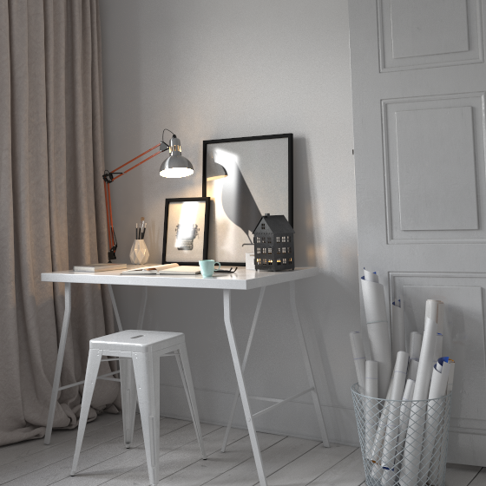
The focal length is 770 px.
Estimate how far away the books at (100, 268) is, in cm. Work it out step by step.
Endpoints: (73, 268), (127, 265)
Real size ≈ 25.7 cm
Size in pixels = √((127 − 73)² + (268 − 265)²) = 54 px
Distance = focal length × real size / size in pixels = 770 × 25.7 / 54 = 366.5 cm
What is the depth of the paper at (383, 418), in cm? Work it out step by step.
Endpoints: (393, 375), (375, 470)
Real size ≈ 37.0 cm
Size in pixels = √((393 − 375)² + (470 − 375)²) = 97 px
Distance = focal length × real size / size in pixels = 770 × 37.0 / 97 = 293.7 cm
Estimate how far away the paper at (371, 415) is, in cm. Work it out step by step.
Endpoints: (371, 360), (371, 458)
Real size ≈ 37.9 cm
Size in pixels = 458 − 360 = 98 px
Distance = focal length × real size / size in pixels = 770 × 37.9 / 98 = 297.8 cm
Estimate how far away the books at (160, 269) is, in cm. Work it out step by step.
Endpoints: (122, 271), (200, 270)
Real size ≈ 34.5 cm
Size in pixels = √((200 − 122)² + (271 − 270)²) = 78 px
Distance = focal length × real size / size in pixels = 770 × 34.5 / 78 = 340.6 cm
